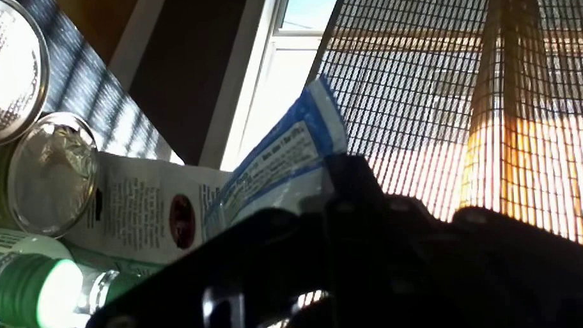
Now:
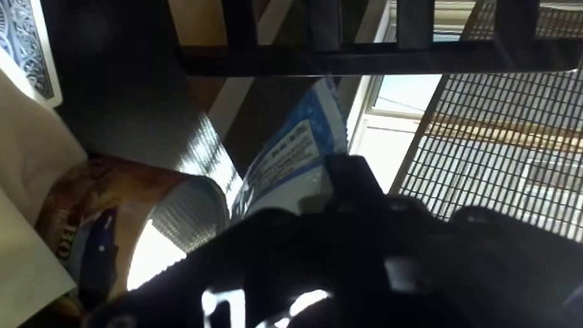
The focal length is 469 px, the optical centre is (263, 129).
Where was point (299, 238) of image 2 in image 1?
on the gripper
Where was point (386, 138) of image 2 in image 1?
[293, 58]
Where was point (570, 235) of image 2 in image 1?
[456, 123]
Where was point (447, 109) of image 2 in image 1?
[347, 22]
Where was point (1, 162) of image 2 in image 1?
out of view
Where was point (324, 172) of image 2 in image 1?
on the gripper
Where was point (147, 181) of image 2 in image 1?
out of view
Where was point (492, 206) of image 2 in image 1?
[390, 106]
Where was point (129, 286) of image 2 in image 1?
out of view
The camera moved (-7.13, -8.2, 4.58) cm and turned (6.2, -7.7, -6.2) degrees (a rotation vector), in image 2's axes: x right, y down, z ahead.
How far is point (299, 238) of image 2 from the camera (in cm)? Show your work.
Same point in image 1: it moves with the camera, so can't triangulate
Depth ≈ 12.0 cm
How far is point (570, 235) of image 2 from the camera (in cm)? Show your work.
Same point in image 1: (456, 123)
Lens distortion: small
With the camera's turn undone = (456, 123) rotated by (-6.2, 7.7, 6.2) degrees = (533, 201)
Disparity in x = 533 − 570 = -37 px
Pixels from centre = 533 − 263 = 270 px
Depth = (focal length × move right − pixels from centre × move ahead) ÷ disparity = (469 × (-7.13) − 270 × 4.58) ÷ (-37) = (-3343.97 − 1236.6) ÷ (-37) = -4580.57 ÷ (-37) = 123.8 cm
